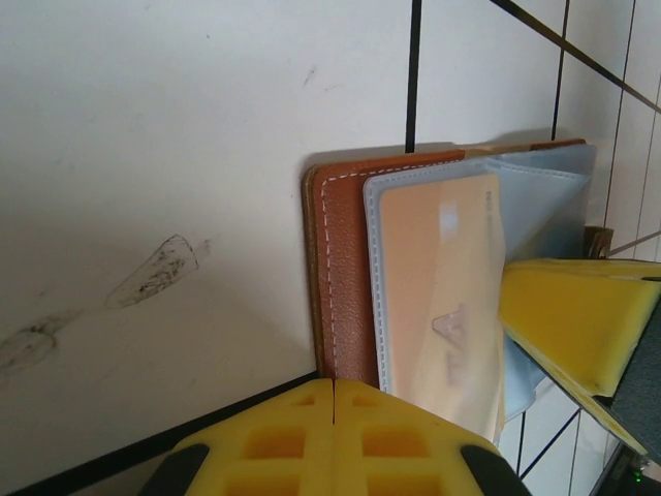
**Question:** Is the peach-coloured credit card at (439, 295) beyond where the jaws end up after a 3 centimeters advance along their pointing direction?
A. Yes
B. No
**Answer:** B

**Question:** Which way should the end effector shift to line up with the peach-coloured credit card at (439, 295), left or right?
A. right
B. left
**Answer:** A

